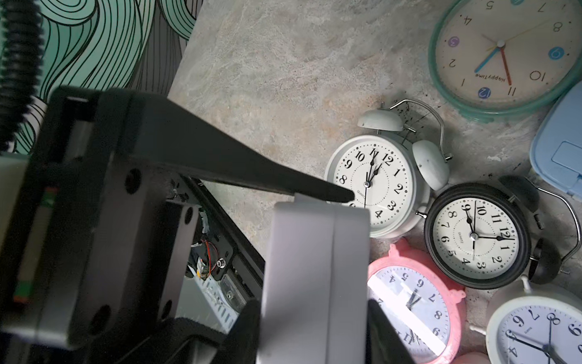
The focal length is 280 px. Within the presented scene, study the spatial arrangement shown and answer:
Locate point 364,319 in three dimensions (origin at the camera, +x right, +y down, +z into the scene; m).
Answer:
(0.021, 0.035, 0.080)

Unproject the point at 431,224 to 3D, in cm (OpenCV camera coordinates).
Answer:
(13.3, 3.7, 26.1)

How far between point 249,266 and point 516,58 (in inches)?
16.47

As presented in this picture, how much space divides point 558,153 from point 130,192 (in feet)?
0.955

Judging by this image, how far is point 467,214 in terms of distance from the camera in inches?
9.75

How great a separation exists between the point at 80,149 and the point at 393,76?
1.055 ft

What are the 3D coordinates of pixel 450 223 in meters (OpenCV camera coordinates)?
(0.150, 0.035, 0.257)

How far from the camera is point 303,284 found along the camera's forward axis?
81mm

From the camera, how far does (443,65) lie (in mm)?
265

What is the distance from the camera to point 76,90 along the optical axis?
0.269 ft

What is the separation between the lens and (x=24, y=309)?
82 millimetres

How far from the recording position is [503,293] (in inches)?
9.73

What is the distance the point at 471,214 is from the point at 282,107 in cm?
28.2

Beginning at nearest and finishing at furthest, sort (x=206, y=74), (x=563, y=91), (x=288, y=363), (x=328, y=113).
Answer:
1. (x=288, y=363)
2. (x=563, y=91)
3. (x=328, y=113)
4. (x=206, y=74)

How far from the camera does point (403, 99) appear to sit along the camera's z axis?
1.032 feet

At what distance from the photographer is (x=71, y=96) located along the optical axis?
8.2 cm

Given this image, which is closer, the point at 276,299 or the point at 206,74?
the point at 276,299

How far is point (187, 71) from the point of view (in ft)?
1.901

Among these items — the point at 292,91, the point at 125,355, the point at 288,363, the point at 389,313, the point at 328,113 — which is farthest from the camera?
the point at 292,91

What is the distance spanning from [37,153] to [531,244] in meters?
0.310

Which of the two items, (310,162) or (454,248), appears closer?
(454,248)

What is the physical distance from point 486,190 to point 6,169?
0.962 feet

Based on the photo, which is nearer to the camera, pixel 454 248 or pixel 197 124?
pixel 197 124
